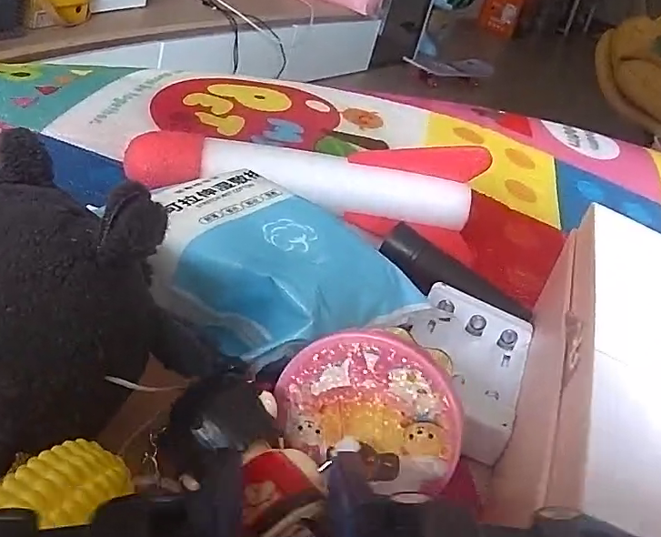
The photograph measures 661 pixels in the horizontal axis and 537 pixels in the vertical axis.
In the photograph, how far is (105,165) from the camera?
1.052 feet

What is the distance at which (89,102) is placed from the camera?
0.373 meters

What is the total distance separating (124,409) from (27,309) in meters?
0.039

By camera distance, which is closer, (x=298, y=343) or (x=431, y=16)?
(x=298, y=343)

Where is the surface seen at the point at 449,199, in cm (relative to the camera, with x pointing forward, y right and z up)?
(32.6, 5.8, 3.4)

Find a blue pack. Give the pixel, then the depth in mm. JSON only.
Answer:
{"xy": [282, 273], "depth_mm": 210}

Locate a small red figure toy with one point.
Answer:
(282, 489)

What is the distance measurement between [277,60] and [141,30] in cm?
53.7

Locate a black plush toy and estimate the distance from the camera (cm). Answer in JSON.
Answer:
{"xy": [27, 300], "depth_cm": 14.9}

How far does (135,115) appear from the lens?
1.212 feet

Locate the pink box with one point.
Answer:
(564,346)

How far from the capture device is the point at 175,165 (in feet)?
0.994

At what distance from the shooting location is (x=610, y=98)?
1823 mm

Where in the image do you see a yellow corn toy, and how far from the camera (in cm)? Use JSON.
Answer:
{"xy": [59, 489], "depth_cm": 13.7}

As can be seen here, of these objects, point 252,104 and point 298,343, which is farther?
point 252,104

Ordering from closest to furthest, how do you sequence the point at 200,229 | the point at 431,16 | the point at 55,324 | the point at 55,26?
the point at 55,324 → the point at 200,229 → the point at 55,26 → the point at 431,16

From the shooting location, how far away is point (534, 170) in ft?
1.493

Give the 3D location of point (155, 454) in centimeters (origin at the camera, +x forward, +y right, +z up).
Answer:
(17.3, -4.7, -5.0)

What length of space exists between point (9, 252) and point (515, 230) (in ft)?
0.973

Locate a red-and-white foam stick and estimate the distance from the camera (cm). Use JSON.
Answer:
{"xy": [309, 168], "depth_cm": 31.5}

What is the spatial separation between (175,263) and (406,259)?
121 millimetres

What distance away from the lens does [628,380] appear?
28.9 cm

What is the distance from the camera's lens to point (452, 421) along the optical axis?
176 mm
